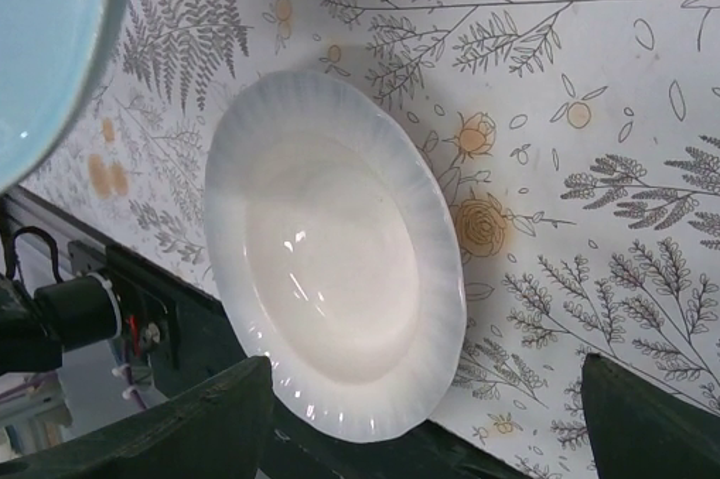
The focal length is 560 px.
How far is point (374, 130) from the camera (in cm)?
22.1
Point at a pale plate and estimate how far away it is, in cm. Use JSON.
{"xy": [335, 253], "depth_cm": 30.2}
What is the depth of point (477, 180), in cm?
24.0
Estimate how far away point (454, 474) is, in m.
0.31
